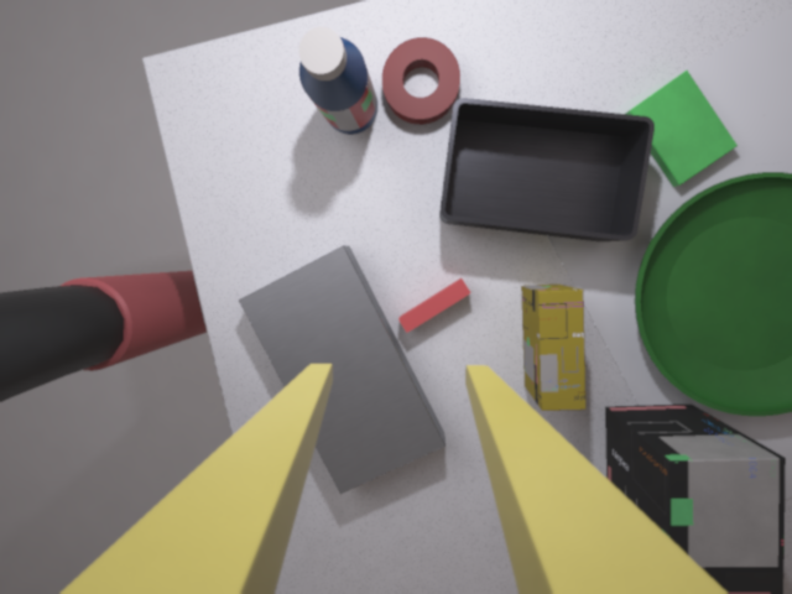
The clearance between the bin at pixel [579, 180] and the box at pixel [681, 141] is 9 mm.
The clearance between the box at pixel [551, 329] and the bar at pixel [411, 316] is 48 mm.
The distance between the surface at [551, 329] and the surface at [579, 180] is 147 mm.
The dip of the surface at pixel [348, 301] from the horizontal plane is 0 degrees.
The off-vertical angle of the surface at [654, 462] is 0 degrees.
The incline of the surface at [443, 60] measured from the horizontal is 0 degrees.
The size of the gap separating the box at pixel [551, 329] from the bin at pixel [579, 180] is 42 mm.
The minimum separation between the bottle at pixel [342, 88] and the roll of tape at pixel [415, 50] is 7 mm.
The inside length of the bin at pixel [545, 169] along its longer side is 150 mm.
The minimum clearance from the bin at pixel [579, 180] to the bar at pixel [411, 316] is 48 mm.
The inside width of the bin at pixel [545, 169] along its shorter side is 89 mm.
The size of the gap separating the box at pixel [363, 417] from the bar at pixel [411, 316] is 12 mm.
